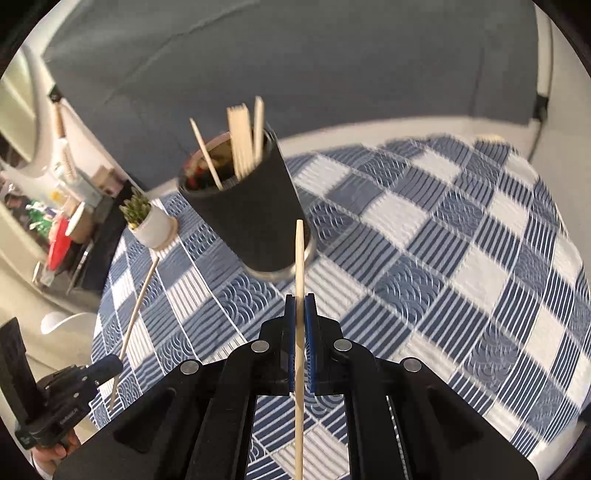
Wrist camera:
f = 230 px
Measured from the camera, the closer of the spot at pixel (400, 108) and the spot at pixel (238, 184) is the spot at pixel (238, 184).
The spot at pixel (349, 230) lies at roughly 31 cm from the camera.
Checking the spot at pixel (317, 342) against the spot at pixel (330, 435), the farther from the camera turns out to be the spot at pixel (330, 435).
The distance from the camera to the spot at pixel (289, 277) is 29 cm.
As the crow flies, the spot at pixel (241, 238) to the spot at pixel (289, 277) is 10 cm.
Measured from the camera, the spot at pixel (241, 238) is 23 cm away.
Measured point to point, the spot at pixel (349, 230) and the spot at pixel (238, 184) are 18 cm apart.
